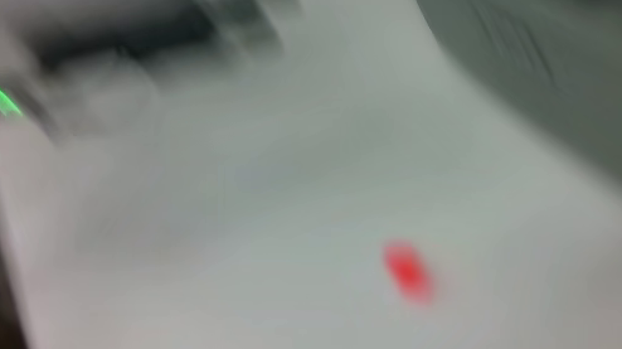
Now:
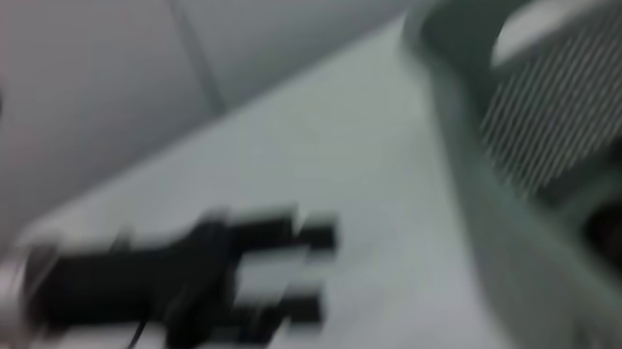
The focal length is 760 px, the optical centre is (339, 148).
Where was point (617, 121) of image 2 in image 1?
out of view
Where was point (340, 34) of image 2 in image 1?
out of view
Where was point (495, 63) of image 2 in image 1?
out of view
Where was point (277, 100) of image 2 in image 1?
out of view
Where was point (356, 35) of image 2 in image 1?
out of view
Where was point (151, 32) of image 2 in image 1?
out of view
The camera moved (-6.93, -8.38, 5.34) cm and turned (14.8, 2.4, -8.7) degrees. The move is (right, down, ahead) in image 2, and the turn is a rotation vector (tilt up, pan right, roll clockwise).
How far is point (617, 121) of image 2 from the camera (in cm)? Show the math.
Match in image 1: out of view, so can't triangulate
Depth ≈ 51.1 cm
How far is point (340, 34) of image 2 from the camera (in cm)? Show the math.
Match in image 1: out of view, so can't triangulate
Depth ≈ 81.4 cm
